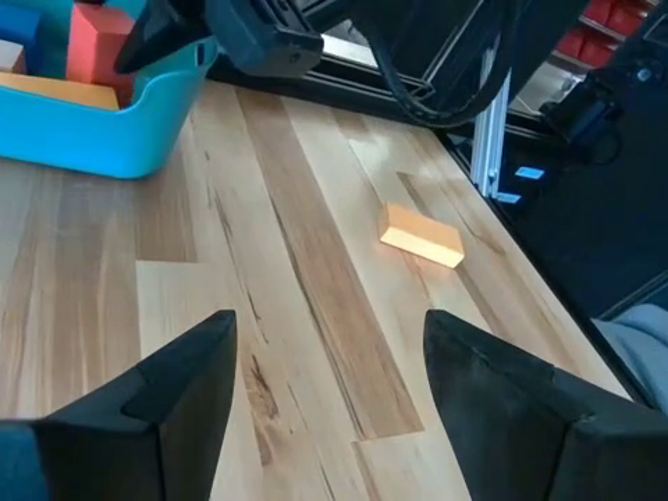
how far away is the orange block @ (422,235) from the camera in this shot 0.321 m
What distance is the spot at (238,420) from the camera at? 0.186 m
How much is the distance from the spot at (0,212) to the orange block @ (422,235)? 0.250 m
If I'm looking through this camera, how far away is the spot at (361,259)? 0.295 m
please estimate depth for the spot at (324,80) 0.421 m
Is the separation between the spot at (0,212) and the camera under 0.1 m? No
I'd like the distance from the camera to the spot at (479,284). 0.334 m
